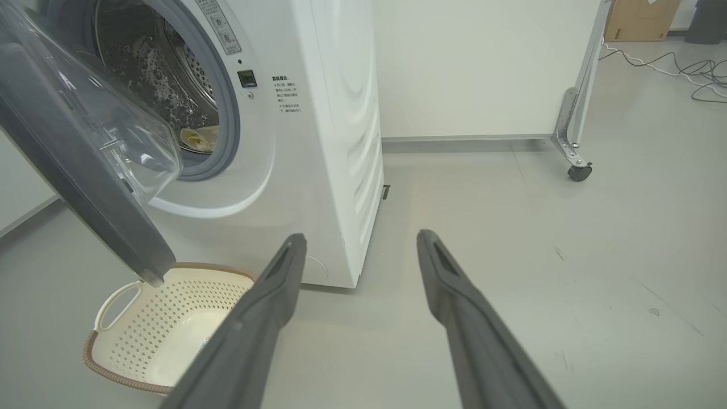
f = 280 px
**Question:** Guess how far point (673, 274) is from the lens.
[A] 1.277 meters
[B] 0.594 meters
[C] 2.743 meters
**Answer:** B

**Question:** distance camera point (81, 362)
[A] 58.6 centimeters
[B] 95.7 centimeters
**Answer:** A

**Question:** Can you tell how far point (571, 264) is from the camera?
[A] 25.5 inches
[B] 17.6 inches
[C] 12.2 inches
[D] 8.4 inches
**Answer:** A

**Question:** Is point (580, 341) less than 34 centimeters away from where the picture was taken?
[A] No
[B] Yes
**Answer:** A

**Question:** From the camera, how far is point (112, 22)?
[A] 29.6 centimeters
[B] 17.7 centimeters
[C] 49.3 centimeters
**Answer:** C

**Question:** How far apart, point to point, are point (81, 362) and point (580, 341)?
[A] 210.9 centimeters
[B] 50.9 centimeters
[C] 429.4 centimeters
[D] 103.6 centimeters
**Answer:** D

